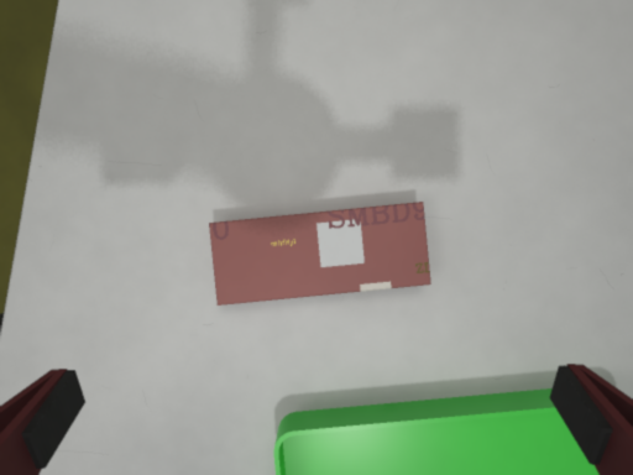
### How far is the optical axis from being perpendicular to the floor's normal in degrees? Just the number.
89

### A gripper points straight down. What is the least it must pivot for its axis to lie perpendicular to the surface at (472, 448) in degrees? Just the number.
0

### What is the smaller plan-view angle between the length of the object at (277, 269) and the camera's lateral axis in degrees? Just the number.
6

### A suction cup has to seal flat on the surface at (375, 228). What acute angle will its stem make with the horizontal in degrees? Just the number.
90

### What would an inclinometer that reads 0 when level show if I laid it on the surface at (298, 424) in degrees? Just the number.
89

